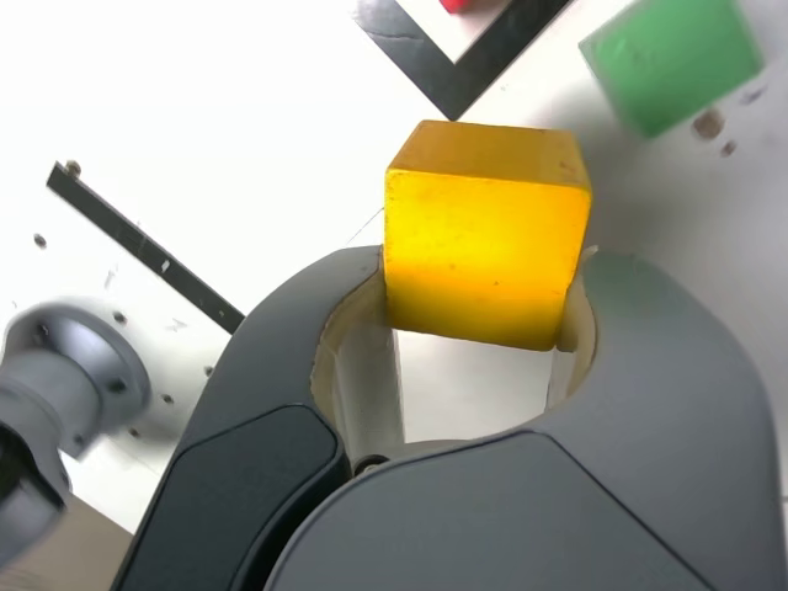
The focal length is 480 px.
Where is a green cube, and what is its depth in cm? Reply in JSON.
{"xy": [672, 58], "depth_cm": 15.9}
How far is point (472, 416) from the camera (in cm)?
30.5
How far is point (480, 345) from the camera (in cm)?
27.8
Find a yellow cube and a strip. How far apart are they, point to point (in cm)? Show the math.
Yellow cube: at (484, 235), depth ~ 9.5 cm
Strip: at (139, 248), depth ~ 29.1 cm
Difference in the image plane ~ 17.2 cm
Depth difference = 29.1 - 9.5 = 19.6 cm
Straight-line distance = sqrt(difference in the image plane**2 + depth difference**2) = sqrt(17.2**2 + 19.6**2) = 26.1 cm
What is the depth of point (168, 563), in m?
0.057
